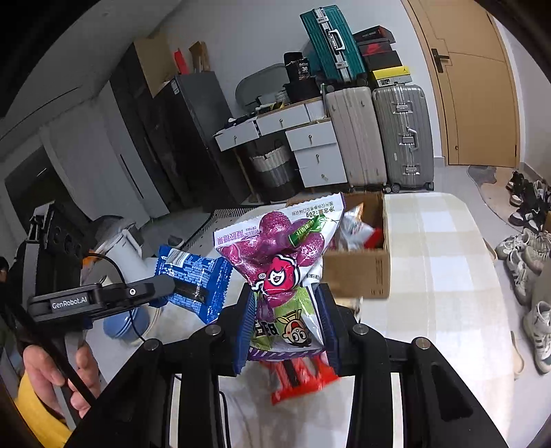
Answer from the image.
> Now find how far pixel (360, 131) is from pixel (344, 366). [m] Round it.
Roughly 1.5 m.
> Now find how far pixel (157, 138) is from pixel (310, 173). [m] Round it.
Roughly 1.8 m.
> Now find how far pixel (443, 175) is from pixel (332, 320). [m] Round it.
Roughly 2.0 m.
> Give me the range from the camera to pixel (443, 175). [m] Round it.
Roughly 1.4 m.
